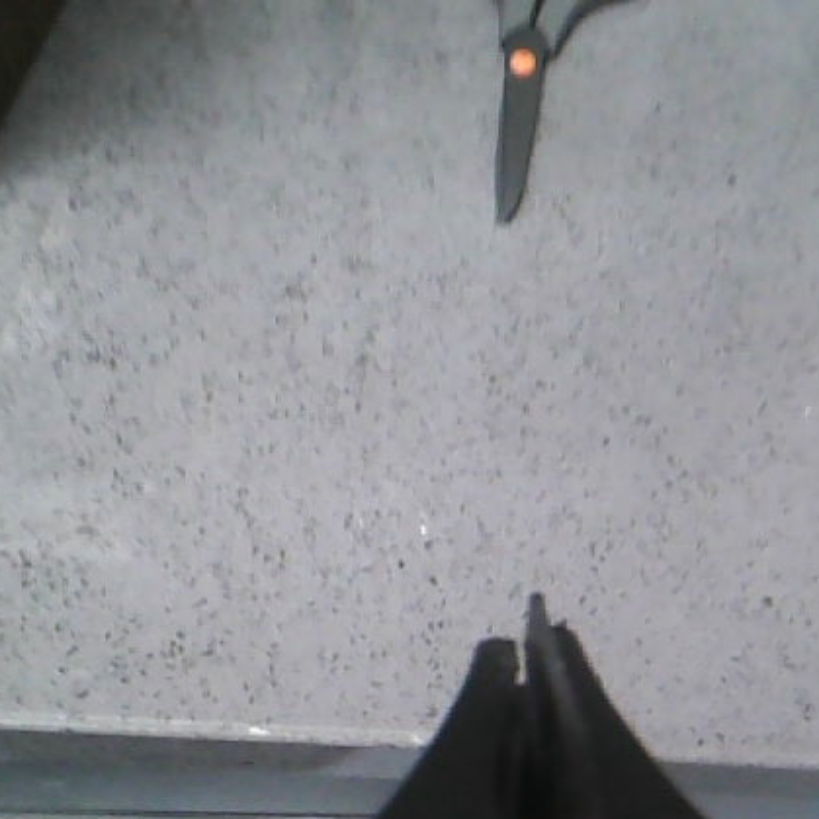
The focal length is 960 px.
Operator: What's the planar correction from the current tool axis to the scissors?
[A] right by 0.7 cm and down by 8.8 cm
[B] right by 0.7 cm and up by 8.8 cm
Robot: B
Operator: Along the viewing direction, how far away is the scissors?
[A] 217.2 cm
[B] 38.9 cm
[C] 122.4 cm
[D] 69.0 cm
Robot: B
